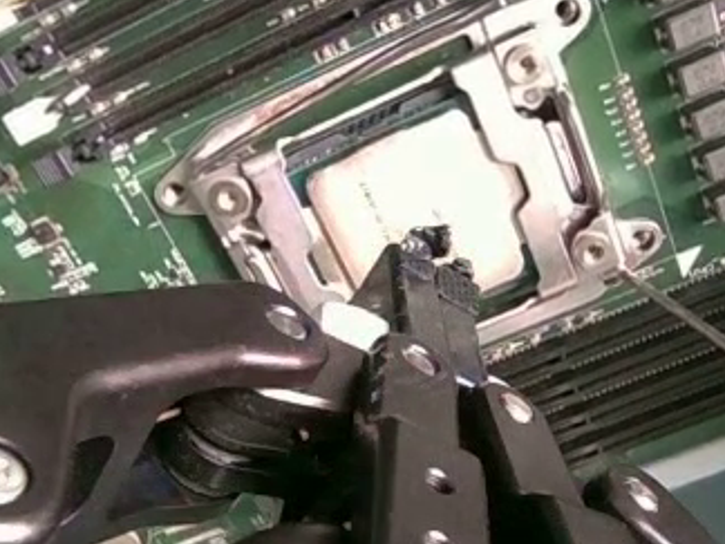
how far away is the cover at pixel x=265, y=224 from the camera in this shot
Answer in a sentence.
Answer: From the viewpoint of this photo, the cover at pixel x=265, y=224 is 19.9 cm away.
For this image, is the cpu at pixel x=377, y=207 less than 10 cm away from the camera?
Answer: no
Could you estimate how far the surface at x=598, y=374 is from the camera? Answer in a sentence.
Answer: The distance between the lens and the surface at x=598, y=374 is 22.3 cm.
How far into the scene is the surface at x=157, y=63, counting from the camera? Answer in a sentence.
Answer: The z-distance from the camera to the surface at x=157, y=63 is 18.9 cm.
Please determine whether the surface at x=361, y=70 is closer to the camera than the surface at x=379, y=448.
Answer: no
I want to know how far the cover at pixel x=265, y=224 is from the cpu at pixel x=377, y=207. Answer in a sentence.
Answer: Between the cover at pixel x=265, y=224 and the cpu at pixel x=377, y=207, the distance is 2.5 cm.
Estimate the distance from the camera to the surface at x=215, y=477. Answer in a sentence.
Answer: The distance between the lens and the surface at x=215, y=477 is 11.0 cm.
